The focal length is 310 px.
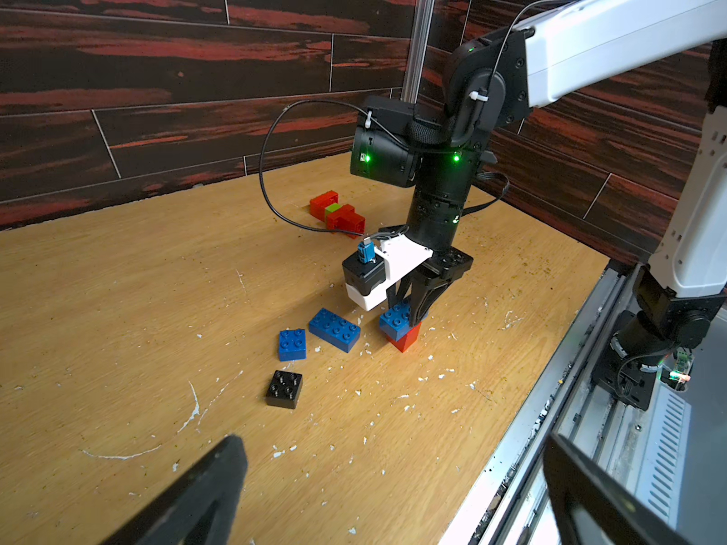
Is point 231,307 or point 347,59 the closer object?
point 231,307

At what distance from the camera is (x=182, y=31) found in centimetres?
50.7

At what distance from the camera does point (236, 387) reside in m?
0.364

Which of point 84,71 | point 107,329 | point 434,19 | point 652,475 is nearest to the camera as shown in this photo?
point 652,475

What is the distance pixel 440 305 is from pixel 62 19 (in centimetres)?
62.9

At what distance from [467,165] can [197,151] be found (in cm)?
55.1

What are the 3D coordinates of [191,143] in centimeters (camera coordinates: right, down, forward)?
(-32.3, -22.9, 60.7)

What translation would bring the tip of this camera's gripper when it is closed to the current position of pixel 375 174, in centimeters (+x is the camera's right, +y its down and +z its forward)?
(0.6, -14.3, 21.1)

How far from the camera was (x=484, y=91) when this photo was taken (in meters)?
0.246

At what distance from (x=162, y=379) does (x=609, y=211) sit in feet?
2.808

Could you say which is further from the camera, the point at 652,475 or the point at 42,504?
the point at 652,475

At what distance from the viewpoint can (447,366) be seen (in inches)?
16.16

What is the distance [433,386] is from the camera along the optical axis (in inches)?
15.27

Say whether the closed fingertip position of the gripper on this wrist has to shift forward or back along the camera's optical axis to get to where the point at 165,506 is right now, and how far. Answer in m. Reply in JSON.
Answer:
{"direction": "back", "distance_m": 0.026}

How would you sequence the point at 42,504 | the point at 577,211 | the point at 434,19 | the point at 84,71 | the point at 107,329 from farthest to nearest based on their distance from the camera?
1. the point at 434,19
2. the point at 577,211
3. the point at 84,71
4. the point at 107,329
5. the point at 42,504

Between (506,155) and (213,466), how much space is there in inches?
33.81

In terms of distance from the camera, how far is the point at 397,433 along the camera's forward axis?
343 mm

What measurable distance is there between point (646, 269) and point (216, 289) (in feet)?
2.010

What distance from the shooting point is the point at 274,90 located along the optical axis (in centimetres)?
65.0

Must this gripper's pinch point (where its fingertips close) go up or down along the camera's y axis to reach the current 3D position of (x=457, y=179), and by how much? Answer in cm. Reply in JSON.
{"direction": "up", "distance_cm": 13.6}

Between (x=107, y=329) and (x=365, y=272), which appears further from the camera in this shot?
(x=107, y=329)

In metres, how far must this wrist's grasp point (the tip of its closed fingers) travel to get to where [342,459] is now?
0.261

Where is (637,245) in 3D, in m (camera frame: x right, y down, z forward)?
(0.601, -0.056, 0.624)

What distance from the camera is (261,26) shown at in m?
0.572

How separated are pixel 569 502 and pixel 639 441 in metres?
0.423

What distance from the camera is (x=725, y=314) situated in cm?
52.6

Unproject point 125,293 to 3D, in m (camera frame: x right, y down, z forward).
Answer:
(-0.323, 0.027, 0.443)
